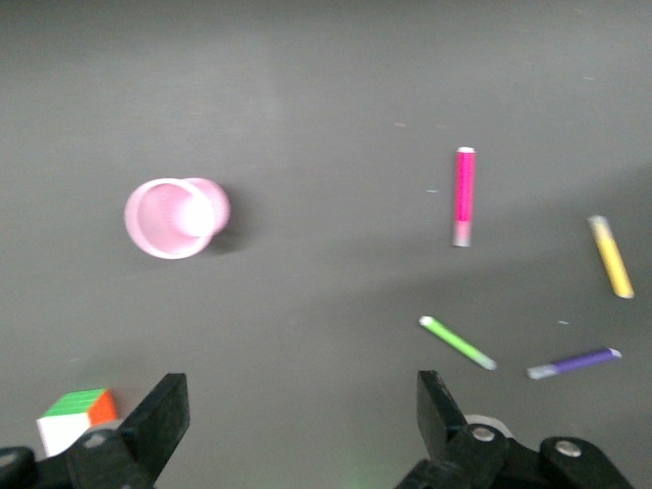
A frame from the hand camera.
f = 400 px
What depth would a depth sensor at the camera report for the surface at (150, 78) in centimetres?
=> 49.0 cm
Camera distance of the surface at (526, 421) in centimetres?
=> 62.3 cm
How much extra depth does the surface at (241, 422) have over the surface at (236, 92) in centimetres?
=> 10.5 cm
